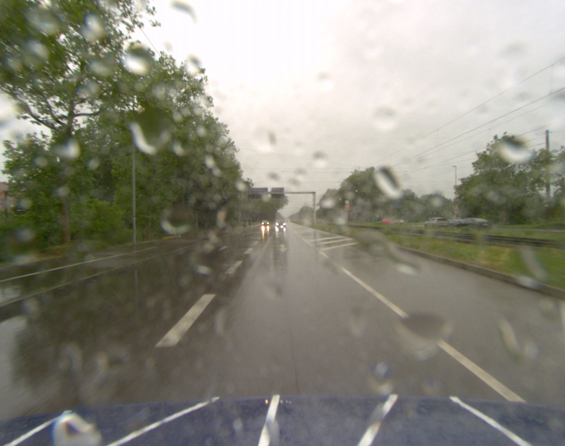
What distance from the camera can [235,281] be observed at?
30.6 ft

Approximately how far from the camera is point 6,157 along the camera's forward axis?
14.5 metres

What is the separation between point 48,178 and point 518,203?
5243cm

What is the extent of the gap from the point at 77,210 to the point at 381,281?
14.7m

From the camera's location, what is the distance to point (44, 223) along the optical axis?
594 inches

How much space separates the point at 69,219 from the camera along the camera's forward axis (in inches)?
632

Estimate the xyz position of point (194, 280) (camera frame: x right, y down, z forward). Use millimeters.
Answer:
(-2480, 1625, 9679)

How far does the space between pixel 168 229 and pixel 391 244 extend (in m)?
21.0

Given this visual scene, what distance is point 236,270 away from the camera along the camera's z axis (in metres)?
11.4

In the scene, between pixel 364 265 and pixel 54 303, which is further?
pixel 364 265

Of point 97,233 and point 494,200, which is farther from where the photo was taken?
point 494,200

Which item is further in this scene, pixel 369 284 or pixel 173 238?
pixel 173 238

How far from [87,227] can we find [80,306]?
45.6 feet

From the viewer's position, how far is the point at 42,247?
13584mm

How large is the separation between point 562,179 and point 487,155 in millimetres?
14418

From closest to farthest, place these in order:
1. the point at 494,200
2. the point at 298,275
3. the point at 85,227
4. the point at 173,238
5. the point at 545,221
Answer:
the point at 298,275 → the point at 85,227 → the point at 173,238 → the point at 545,221 → the point at 494,200

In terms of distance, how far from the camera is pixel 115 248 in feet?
61.9

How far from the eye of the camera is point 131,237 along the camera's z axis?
23.4 m

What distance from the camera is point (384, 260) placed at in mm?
12355

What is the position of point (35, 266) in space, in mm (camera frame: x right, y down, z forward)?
(-8949, 1575, 12414)

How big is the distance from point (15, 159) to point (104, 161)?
23819mm

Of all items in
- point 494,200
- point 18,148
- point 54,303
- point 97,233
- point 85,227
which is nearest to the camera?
point 54,303

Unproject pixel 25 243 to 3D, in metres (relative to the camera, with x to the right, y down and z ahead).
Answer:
(-9.60, 0.75, 12.80)
